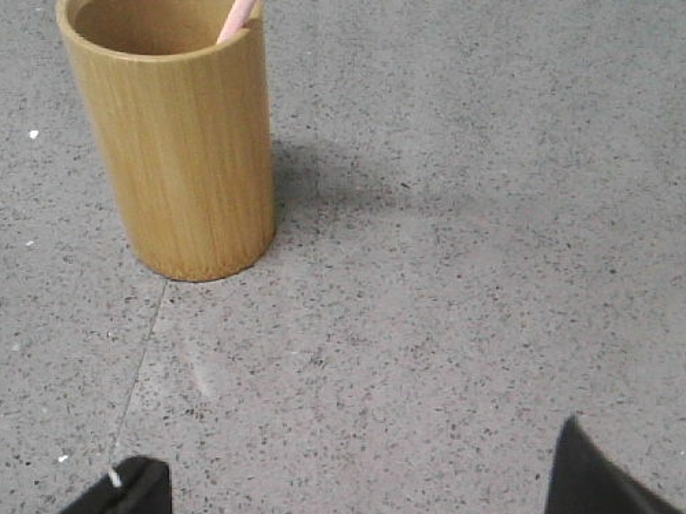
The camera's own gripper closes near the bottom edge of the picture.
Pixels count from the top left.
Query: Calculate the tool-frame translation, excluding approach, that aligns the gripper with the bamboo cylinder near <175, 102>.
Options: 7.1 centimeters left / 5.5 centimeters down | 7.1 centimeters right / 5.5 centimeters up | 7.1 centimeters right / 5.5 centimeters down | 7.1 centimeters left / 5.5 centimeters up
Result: 7.1 centimeters left / 5.5 centimeters up
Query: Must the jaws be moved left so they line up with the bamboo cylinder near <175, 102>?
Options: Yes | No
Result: Yes
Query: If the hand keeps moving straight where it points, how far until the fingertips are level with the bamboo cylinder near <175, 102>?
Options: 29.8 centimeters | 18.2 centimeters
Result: 18.2 centimeters
